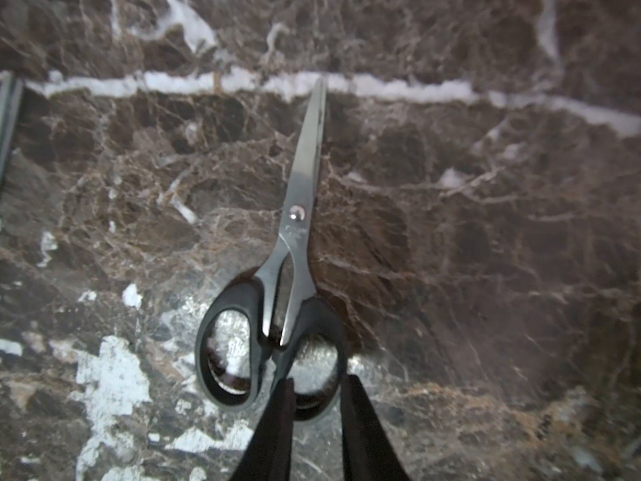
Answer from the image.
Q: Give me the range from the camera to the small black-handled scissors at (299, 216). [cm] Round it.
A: The depth is 10 cm.
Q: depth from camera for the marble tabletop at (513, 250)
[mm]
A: Approximately 96 mm.
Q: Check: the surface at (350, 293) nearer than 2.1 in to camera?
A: No.
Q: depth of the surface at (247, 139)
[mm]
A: I'd say 91 mm.
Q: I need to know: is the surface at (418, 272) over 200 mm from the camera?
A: No.
